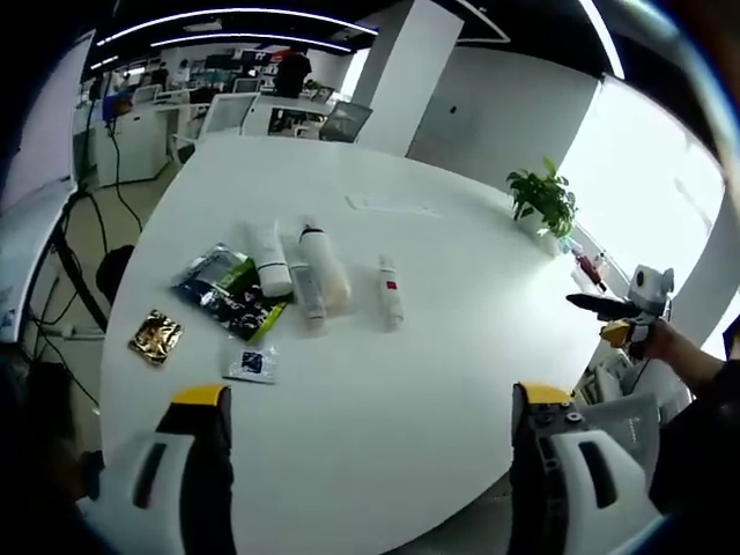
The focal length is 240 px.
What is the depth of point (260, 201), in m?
0.453
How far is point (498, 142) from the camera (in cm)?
233.8
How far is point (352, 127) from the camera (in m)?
1.833
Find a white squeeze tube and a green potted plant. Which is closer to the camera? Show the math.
White squeeze tube: pixel (315, 242), depth ≈ 34.9 cm
Green potted plant: pixel (544, 202), depth ≈ 81.4 cm
Compare the depths: 34.9 < 81.4
Answer: white squeeze tube
